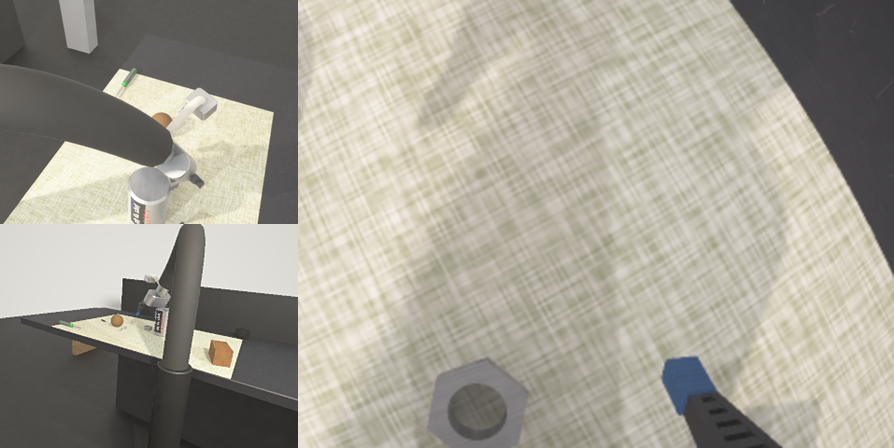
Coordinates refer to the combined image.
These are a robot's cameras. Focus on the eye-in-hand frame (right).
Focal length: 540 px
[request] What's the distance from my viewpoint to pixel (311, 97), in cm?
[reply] 19.9 cm.
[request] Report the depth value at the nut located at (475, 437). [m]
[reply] 0.179 m.
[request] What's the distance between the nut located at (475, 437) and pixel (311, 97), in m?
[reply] 0.151 m.
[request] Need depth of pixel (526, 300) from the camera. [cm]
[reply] 20.2 cm.
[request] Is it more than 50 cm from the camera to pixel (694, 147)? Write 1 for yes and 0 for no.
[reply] 0
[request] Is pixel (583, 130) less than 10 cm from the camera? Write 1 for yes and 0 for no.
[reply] 0
